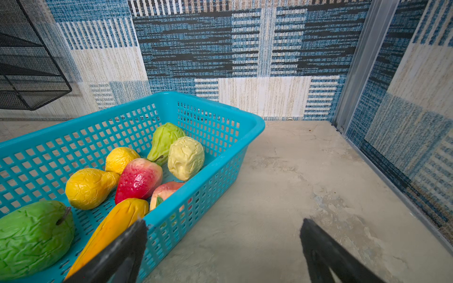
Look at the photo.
The camera sees the turquoise basket at pixel <41, 157> at a depth of 23.4 cm.
Centering the tool tip on the turquoise basket at pixel <41, 157> calls for a sideways translation of 26.5 cm to the left.
The approach-axis offset between the TCP and the green fruit at pixel <36, 229> is 4.9 cm.
The separation between the fingertips and the large yellow fruit at pixel <92, 183> measures 23.6 cm.
